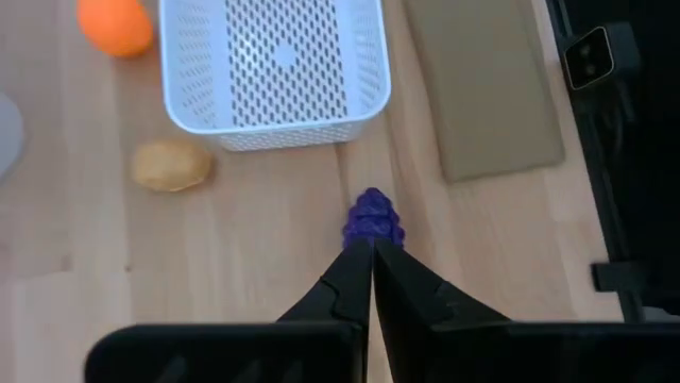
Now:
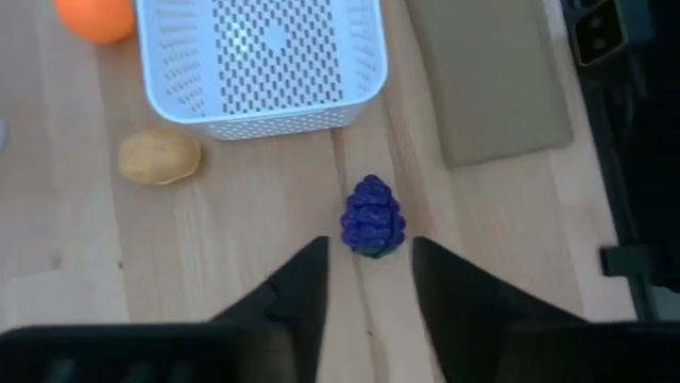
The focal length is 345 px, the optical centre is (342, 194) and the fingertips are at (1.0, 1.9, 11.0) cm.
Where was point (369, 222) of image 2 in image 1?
[370, 232]
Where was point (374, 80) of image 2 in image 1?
[378, 98]
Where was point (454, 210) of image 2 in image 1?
[451, 223]
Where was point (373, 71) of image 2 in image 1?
[377, 90]
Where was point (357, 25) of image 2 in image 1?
[363, 46]
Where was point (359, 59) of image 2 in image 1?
[364, 78]
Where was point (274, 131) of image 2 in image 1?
[282, 143]
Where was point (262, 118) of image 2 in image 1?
[271, 131]
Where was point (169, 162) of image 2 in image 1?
[181, 170]
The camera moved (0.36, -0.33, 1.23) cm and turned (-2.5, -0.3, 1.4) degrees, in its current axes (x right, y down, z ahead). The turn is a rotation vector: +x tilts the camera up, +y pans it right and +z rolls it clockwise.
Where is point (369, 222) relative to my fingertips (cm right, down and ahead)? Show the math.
In image 1: (370, 232)
Lens distortion: small
Corrected for the turn = (370, 232) rotated by (2.5, 0.3, -1.4) degrees = (372, 216)
Shift in y = 216 - 222 = -6 px, too small to triangulate
Estimated depth: about 25.0 cm
Right of the camera = (x - centre x) * depth / focal length = (369 - 342) * 25.0 / 345 = 2.0 cm
Down from the camera = (y - centre y) * depth / focal length = (222 - 194) * 25.0 / 345 = 2.0 cm
Offset = (right, down, depth) - fingertips = (2.0, 2.0, 25.0) - (1.0, 1.9, 11.0) = (1.0, 0.1, 14.0) cm
If I closed now, would that point be between the fingertips? no
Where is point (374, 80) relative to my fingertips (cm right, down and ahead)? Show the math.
In image 1: (378, 98)
Lens distortion: small
Corrected for the turn = (378, 98) rotated by (2.5, 0.3, -1.4) degrees = (378, 81)
Shift in x = 378 - 374 = 4 px, too small to triangulate
Estimated depth: about 22.7 cm
Right of the camera = (x - centre x) * depth / focal length = (374 - 342) * 22.7 / 345 = 2.1 cm
Down from the camera = (y - centre y) * depth / focal length = (80 - 194) * 22.7 / 345 = -7.5 cm
Offset = (right, down, depth) - fingertips = (2.1, -7.5, 22.7) - (1.0, 1.9, 11.0) = (1.1, -9.4, 11.7) cm
If I closed now, would that point be between the fingertips? no
